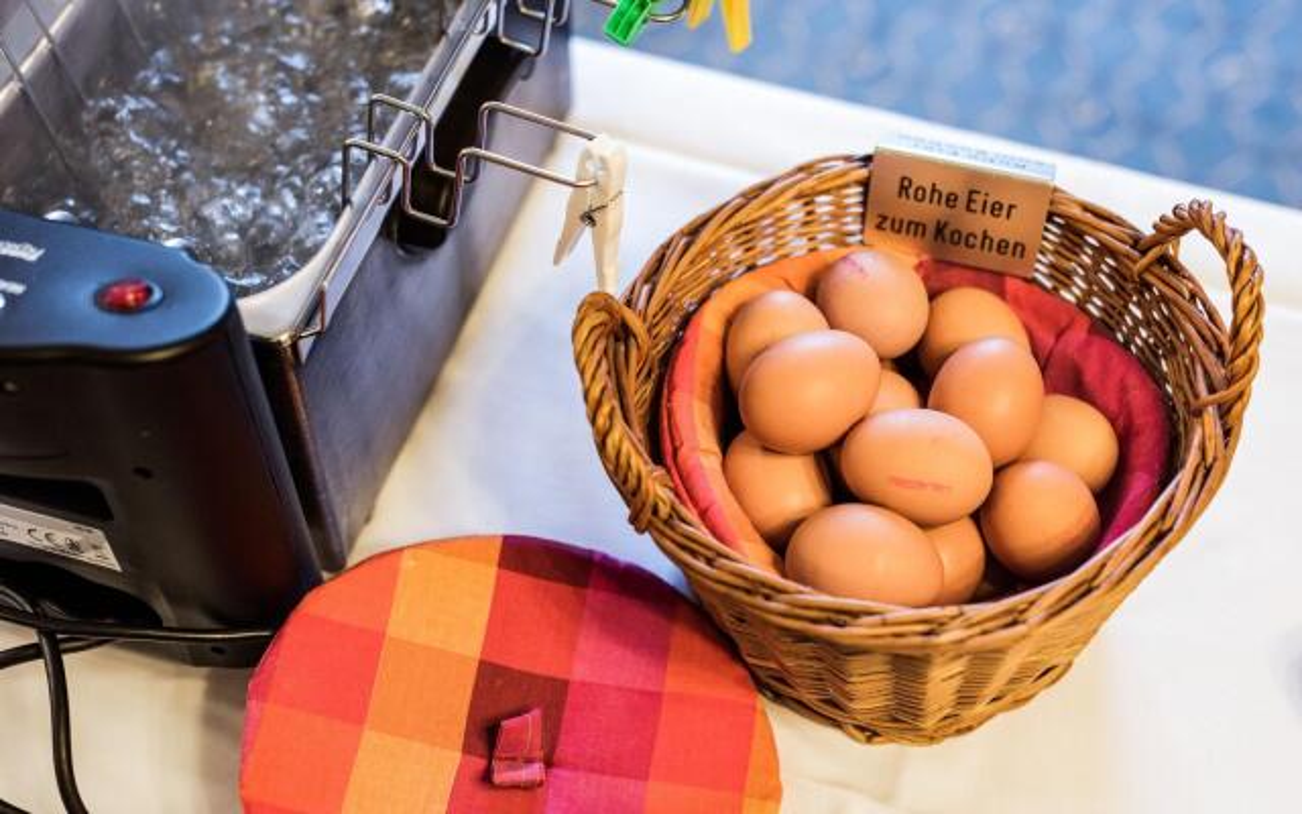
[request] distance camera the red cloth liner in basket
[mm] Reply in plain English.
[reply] Looking through the camera, the red cloth liner in basket is about 896 millimeters away.
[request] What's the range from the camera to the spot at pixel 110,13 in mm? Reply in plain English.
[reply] From the lens, the spot at pixel 110,13 is about 955 millimeters away.
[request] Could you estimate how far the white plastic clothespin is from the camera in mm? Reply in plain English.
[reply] In this image, the depth of the white plastic clothespin is roughly 816 millimeters.
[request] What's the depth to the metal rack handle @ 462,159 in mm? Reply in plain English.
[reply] The metal rack handle @ 462,159 is at a depth of 814 millimeters.
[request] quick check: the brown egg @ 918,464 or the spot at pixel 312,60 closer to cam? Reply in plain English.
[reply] When the brown egg @ 918,464 and the spot at pixel 312,60 are compared by distance to the camera, the closer is the brown egg @ 918,464.
